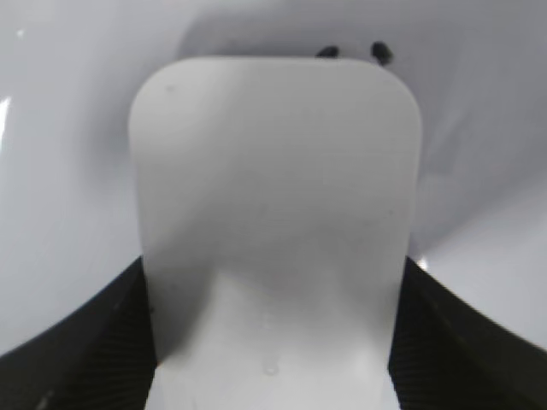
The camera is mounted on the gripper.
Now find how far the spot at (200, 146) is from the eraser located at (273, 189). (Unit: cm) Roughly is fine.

Around 2 cm, point to point.

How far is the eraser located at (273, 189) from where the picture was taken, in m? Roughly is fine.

Close to 0.09 m.

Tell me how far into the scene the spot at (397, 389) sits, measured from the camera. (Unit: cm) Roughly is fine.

Depth: 10 cm.

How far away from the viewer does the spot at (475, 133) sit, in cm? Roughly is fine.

12 cm from the camera.

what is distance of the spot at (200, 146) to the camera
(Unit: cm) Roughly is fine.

Roughly 9 cm.

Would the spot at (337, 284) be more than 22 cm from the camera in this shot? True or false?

false

